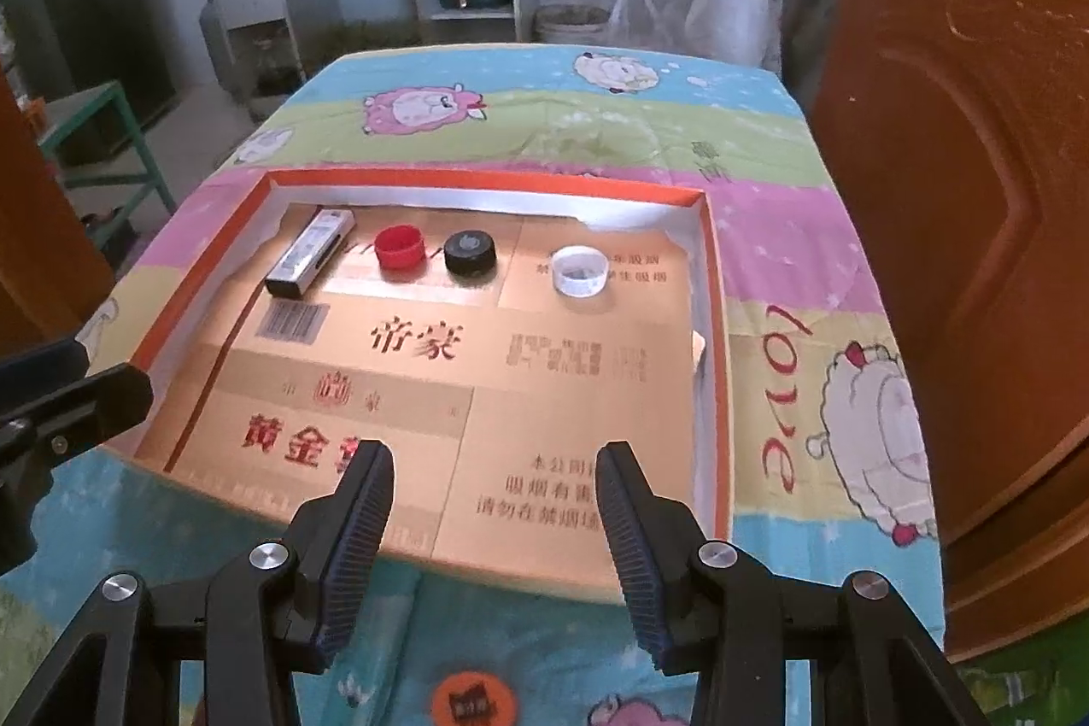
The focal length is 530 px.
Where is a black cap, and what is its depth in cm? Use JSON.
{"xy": [471, 251], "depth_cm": 29.5}
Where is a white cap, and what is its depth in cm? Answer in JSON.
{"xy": [579, 271], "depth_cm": 28.3}
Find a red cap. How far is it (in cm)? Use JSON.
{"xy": [400, 247], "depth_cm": 32.0}
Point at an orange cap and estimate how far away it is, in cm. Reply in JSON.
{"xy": [472, 706], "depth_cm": 14.9}
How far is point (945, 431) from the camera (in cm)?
44.1
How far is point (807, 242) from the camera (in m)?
0.308
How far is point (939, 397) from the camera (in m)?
0.460
